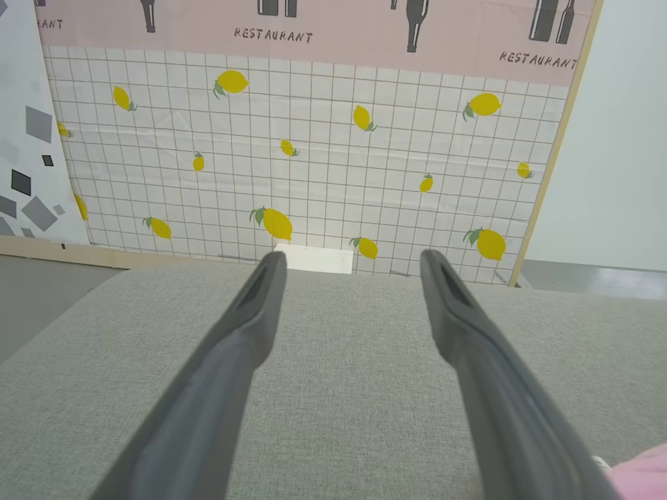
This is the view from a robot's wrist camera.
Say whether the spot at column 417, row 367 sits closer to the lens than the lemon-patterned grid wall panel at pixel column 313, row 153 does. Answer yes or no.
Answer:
Yes.
